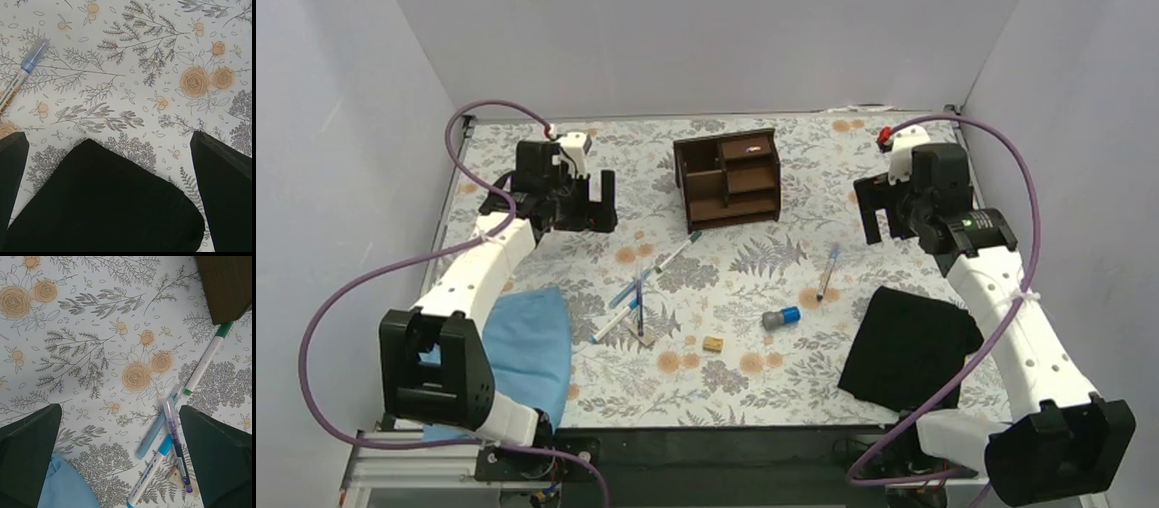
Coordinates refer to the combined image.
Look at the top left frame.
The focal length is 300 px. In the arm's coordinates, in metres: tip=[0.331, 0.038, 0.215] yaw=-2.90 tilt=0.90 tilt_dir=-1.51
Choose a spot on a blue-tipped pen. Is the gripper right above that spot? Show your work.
Blue-tipped pen: pixel (9, 100)
Where the gripper would land: (74, 117)
Offset right in the picture ≈ -0.071 m
Offset up in the picture ≈ 0.020 m
Picture right, in the arm's axes = (cos(yaw), sin(yaw)) = (cos(-2.90), sin(-2.90)) = (-0.971, -0.239)
Picture up, in the arm's axes = (-sin(yaw), cos(yaw)) = (0.239, -0.971)
Move = offset right · picture right + offset up · picture up = -0.071 · (-0.971, -0.239) + 0.020 · (0.239, -0.971) = (0.074, -0.002) m
New position = tip + move = (0.331, 0.038) + (0.074, -0.002) = (0.405, 0.036) m
Length of the move = √(0.074² + (-0.002)²) = 0.074 m
Lined up (within 0.02 m)? 0.074 ≥ 0.02, so no
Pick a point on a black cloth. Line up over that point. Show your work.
Black cloth: pixel (96, 217)
Where the gripper would land: (74, 117)
Offset right in the picture ≈ 0.024 m
Offset up in the picture ≈ -0.115 m
Picture right, in the arm's axes = (cos(yaw), sin(yaw)) = (cos(-2.90), sin(-2.90)) = (-0.971, -0.239)
Picture up, in the arm's axes = (-sin(yaw), cos(yaw)) = (0.239, -0.971)
Move = offset right · picture right + offset up · picture up = 0.024 · (-0.971, -0.239) + (-0.115) · (0.239, -0.971) = (-0.051, 0.106) m
New position = tip + move = (0.331, 0.038) + (-0.051, 0.106) = (0.280, 0.144) m
Length of the move = √((-0.051)² + 0.106²) = 0.118 m
Already lined up (within 0.02 m)? 0.118 ≥ 0.02, so no
